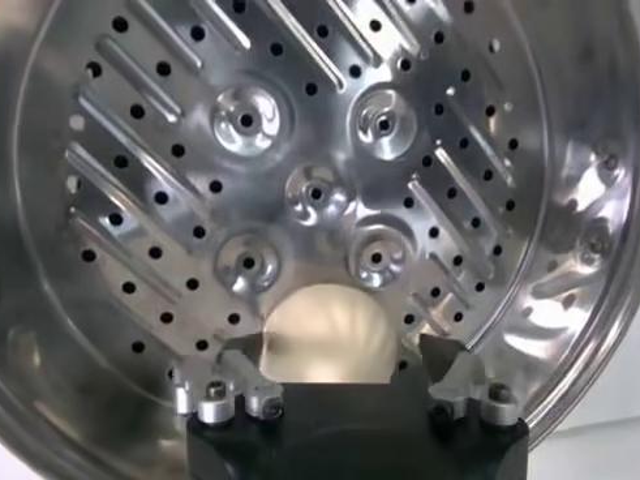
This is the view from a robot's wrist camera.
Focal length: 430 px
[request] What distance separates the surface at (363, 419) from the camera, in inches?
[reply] 6 inches
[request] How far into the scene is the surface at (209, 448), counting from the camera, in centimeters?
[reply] 13 centimeters
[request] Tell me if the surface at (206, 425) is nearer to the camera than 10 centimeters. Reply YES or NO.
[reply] NO
